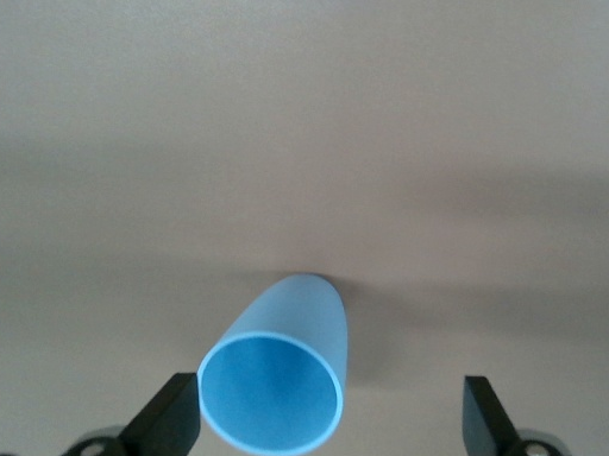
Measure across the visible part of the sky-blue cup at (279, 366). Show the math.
True span ~ 7.7 cm
Opposite edges: (200, 366), (346, 366)
Span in the image = 346 - 200 = 146 px
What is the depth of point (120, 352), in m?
0.360
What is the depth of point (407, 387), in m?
0.354
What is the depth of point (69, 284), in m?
0.345
